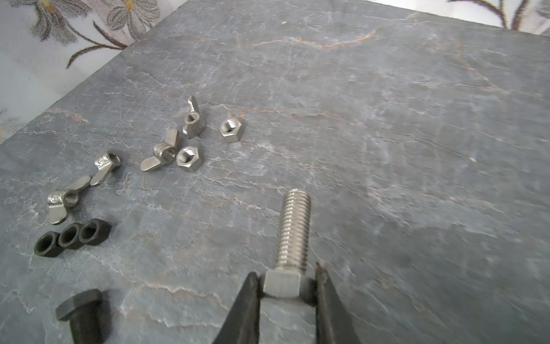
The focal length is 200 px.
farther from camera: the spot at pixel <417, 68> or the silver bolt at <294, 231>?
the spot at pixel <417, 68>
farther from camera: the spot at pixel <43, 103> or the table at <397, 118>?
the spot at pixel <43, 103>
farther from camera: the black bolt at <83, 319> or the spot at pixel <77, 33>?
the spot at pixel <77, 33>
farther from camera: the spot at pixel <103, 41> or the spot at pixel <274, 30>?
the spot at pixel <103, 41>
